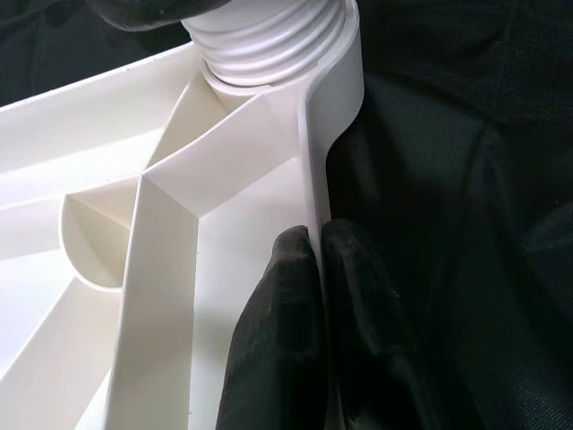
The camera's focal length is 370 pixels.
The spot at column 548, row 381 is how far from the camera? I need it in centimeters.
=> 8.5 centimeters
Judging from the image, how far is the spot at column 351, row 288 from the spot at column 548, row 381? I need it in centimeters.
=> 5.9 centimeters
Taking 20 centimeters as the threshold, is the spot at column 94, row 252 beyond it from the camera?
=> No
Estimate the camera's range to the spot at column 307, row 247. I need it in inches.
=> 3.1 inches
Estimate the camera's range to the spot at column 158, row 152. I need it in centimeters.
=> 13.7 centimeters
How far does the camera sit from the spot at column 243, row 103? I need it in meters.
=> 0.117 meters
